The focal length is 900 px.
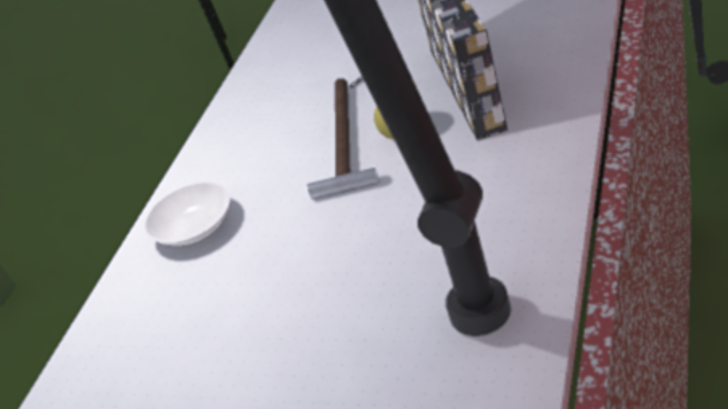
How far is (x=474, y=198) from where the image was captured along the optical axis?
3.379 ft

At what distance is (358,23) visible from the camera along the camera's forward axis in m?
0.883

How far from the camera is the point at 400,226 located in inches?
52.48

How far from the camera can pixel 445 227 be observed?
101.9 cm

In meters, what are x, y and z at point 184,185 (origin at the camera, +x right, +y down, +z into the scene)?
(-0.292, -0.029, 1.504)

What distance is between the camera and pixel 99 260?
2859 millimetres

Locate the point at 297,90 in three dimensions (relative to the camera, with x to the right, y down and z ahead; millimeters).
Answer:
(-123, -210, 1704)

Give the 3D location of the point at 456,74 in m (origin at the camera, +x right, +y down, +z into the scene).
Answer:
(0.144, -0.201, 1.408)

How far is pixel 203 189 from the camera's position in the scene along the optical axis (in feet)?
4.917

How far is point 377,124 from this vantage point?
1.471m

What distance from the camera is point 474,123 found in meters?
1.414

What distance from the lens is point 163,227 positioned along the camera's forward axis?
4.833 feet
